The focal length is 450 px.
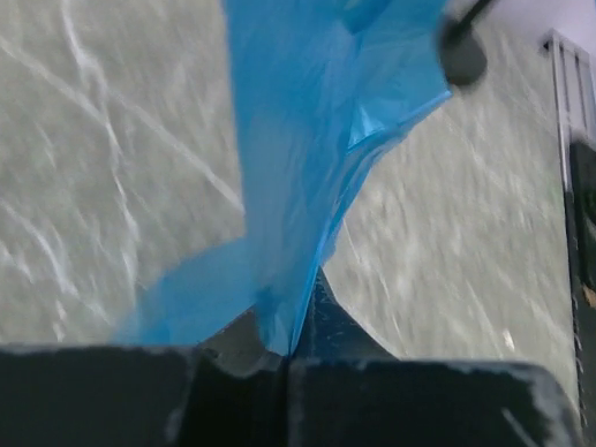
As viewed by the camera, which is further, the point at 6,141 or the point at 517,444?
the point at 6,141

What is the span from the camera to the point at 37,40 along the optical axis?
0.290 meters

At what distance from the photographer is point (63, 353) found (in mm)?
36

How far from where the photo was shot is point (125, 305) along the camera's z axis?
244mm

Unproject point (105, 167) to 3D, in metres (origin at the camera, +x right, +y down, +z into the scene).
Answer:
(-0.114, -0.033, 0.272)

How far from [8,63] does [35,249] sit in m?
0.120

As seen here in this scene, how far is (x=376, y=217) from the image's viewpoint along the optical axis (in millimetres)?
340

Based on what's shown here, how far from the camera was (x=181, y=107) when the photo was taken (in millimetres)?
311

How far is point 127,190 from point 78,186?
26 mm

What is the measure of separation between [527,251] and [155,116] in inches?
12.95

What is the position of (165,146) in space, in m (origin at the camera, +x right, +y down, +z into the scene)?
(-0.085, -0.049, 0.294)

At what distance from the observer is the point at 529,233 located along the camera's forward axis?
40.6cm

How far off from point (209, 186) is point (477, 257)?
0.735 ft

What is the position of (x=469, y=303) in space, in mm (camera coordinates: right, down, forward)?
(133, 62, 341)

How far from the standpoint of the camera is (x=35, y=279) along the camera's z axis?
0.233 meters

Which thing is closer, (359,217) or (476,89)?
(359,217)

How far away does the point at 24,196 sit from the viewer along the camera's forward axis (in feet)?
0.814

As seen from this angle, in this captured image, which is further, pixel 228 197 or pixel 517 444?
pixel 228 197

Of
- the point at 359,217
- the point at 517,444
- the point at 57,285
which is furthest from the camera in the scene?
the point at 359,217

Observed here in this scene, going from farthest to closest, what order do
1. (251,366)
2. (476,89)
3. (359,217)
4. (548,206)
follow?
(476,89)
(548,206)
(359,217)
(251,366)

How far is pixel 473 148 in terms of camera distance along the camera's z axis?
0.426 meters

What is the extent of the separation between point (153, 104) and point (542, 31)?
1.837 ft

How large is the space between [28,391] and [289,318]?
0.215 ft
